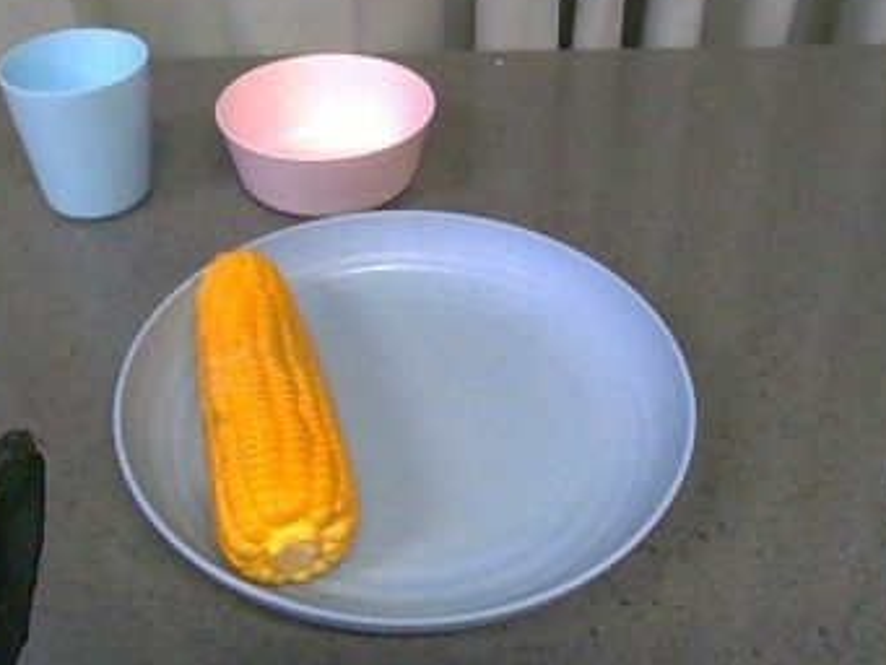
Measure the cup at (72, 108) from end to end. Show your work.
Physical size ≈ 10.1 cm
Edge pixels: (72, 29), (72, 216)
Size in the image = 216 − 29 = 187 px
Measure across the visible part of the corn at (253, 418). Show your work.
Physical size ≈ 4.6 cm
Edge pixels: (205, 424), (335, 409)
Size in the image = √((335 − 205)² + (424 − 409)²) = 131 px
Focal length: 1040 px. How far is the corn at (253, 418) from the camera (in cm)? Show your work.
Distance from the camera = focal length × physical size ÷ size in the image = 1040 × 4.6 ÷ 131 = 36.5 cm
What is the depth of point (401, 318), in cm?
46.5
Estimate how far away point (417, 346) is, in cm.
44.8
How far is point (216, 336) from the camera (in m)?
0.398
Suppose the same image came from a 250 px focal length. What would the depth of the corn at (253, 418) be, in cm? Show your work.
Distance from the camera = focal length × physical size ÷ size in the image = 250 × 4.6 ÷ 131 = 8.8 cm
